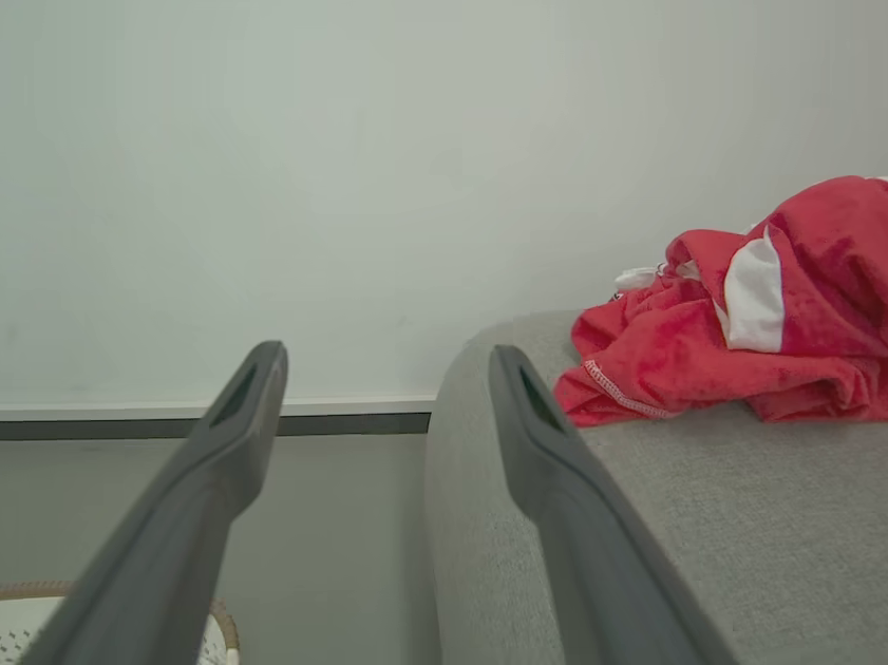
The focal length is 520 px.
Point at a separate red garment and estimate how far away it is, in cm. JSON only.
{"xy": [796, 315], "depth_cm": 26.8}
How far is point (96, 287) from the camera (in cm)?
71.3
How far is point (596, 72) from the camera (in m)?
0.60
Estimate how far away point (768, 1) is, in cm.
56.2
